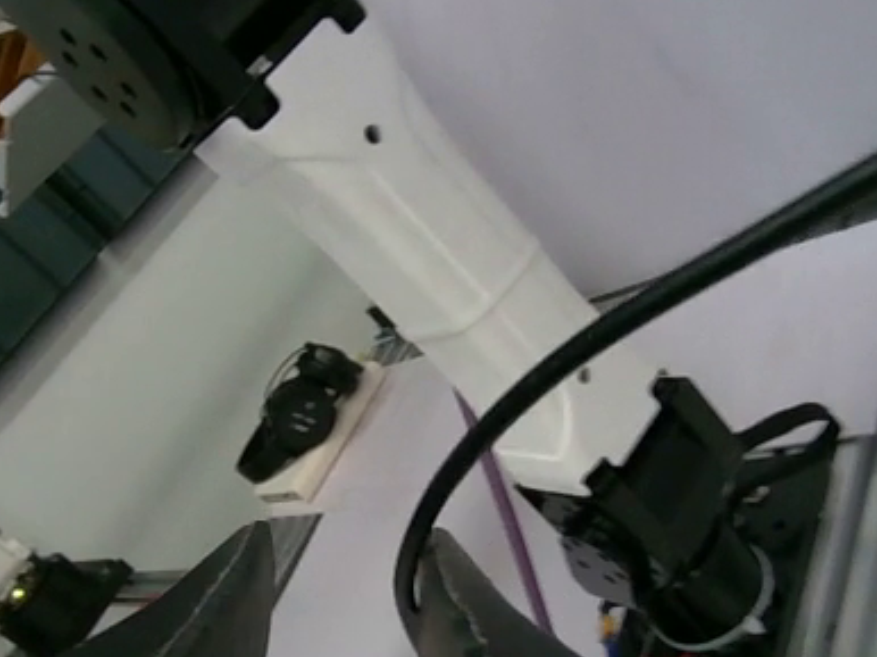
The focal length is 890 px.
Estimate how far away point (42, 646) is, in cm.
96.9
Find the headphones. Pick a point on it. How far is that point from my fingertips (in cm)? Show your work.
Where the fingertips would meet: pixel (344, 546), depth ≈ 14.9 cm
Headphones: pixel (314, 383), depth ≈ 88.4 cm
Forward = object depth - fingertip depth = 88.4 - 14.9 = 73.5 cm
Right of the fingertips ≈ -6.1 cm
Down from the fingertips ≈ -8.0 cm
Total distance = √(forward² + right² + down²) = √(73.5² + (-6.1)² + (-8.0)²) = 74.2 cm
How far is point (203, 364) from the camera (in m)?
2.436
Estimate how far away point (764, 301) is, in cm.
59.6
